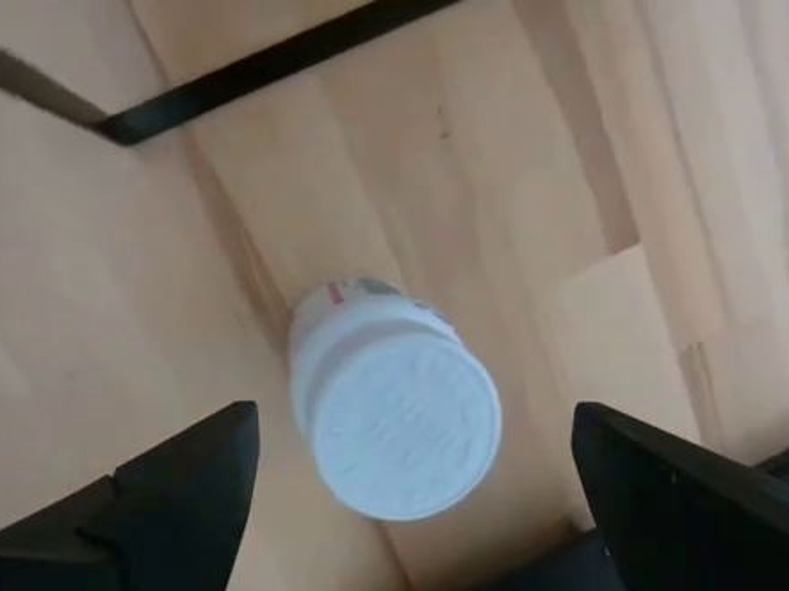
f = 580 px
The lateral offset of the white cap near (405, 415) from the gripper fingertips is 0.3 centimetres left.
The white cap near (405, 415) appears at a camera distance of 11.0 centimetres.
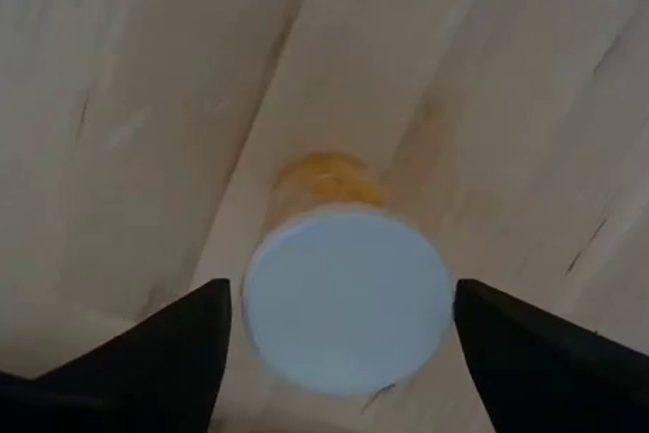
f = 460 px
The lateral offset of the white cap near (347, 286) from the gripper fingertips is 0.1 centimetres left.
The white cap near (347, 286) appears at a camera distance of 10.4 centimetres.
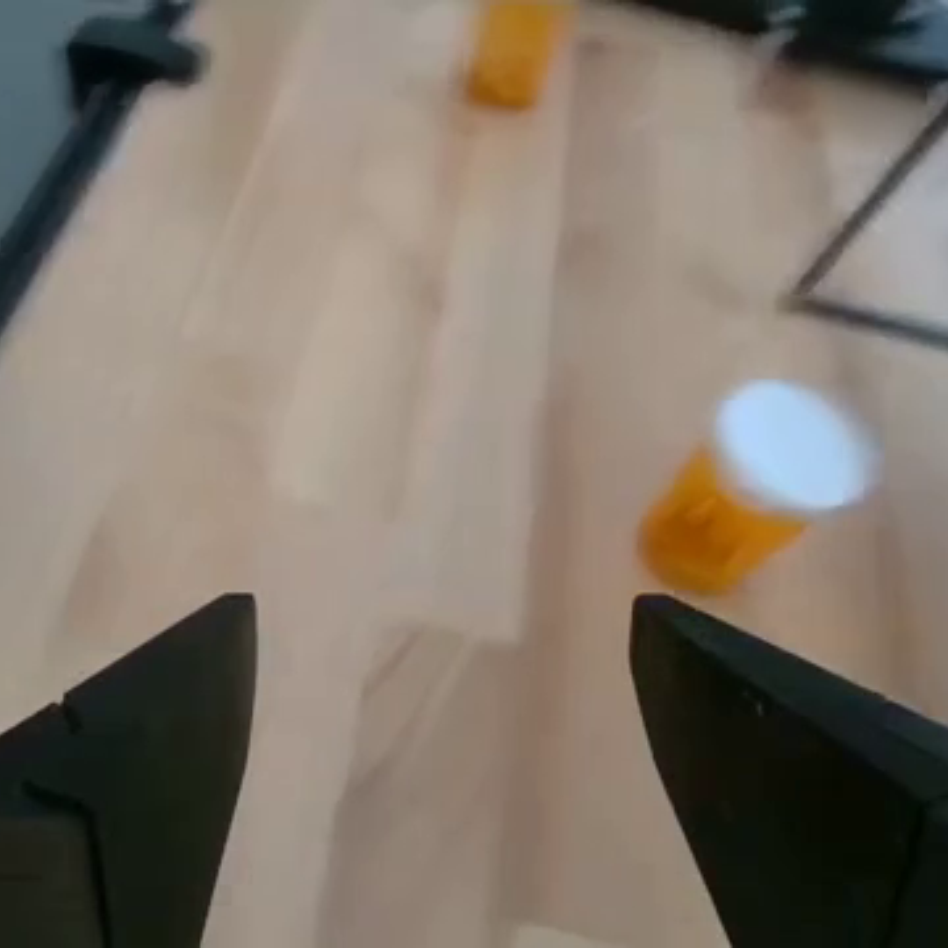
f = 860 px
The lateral offset of the white cap near (796, 456) from the gripper fingertips is 10.9 centimetres right.
The white cap near (796, 456) appears at a camera distance of 23.9 centimetres.
